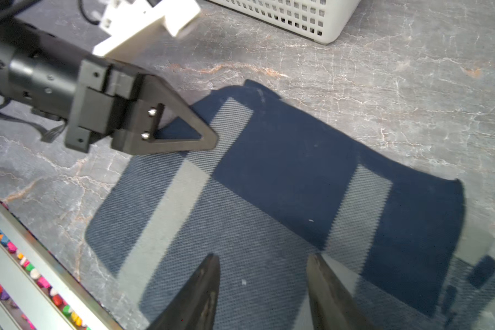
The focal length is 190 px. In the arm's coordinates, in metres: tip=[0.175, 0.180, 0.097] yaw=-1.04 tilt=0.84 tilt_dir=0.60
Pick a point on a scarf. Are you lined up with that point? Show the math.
Scarf: at (281, 171)
Going straight down, the gripper lands at: (267, 255)
Gap right in the picture ≈ 0.016 m
Gap up in the picture ≈ 0.076 m
Picture right, in the arm's axes = (cos(yaw), sin(yaw)) = (cos(-1.04), sin(-1.04)) = (0.506, -0.862)
Picture up, in the arm's axes = (-sin(yaw), cos(yaw)) = (0.862, 0.506)
Move = gap right * picture right + gap up * picture up = 0.016 * (0.506, -0.862) + 0.076 * (0.862, 0.506) = (0.074, 0.025) m
Goal = tip + move = (0.175, 0.180) + (0.074, 0.025) = (0.249, 0.205) m
Distance to move = sqrt(0.074^2 + 0.025^2) = 0.078 m
Lined up (within 0.02 m)? 0.078 >= 0.02, so no
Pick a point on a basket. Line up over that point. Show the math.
Basket: at (296, 17)
Going straight down, the gripper lands at: (267, 255)
Gap right in the picture ≈ 0.042 m
Gap up in the picture ≈ 0.265 m
Picture right, in the arm's axes = (cos(yaw), sin(yaw)) = (cos(-1.04), sin(-1.04)) = (0.506, -0.862)
Picture up, in the arm's axes = (-sin(yaw), cos(yaw)) = (0.862, 0.506)
Move = gap right * picture right + gap up * picture up = 0.042 * (0.506, -0.862) + 0.265 * (0.862, 0.506) = (0.250, 0.098) m
Goal = tip + move = (0.175, 0.180) + (0.250, 0.098) = (0.425, 0.278) m
Distance to move = sqrt(0.250^2 + 0.098^2) = 0.269 m
Lined up already (within 0.02 m)? 0.269 >= 0.02, so no
